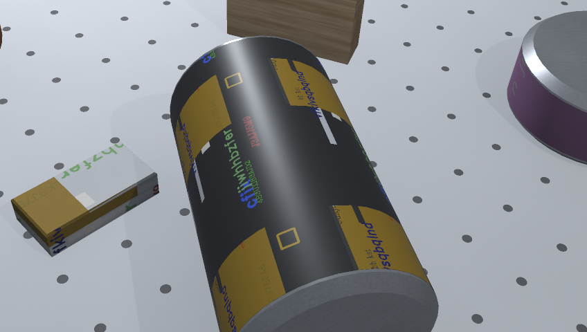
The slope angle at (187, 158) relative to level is 73 degrees.
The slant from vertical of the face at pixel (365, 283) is 44 degrees.
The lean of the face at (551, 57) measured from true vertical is 90 degrees.
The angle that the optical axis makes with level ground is 44 degrees.
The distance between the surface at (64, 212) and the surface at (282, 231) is 0.107 m.
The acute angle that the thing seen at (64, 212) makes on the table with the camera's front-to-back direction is 42 degrees.
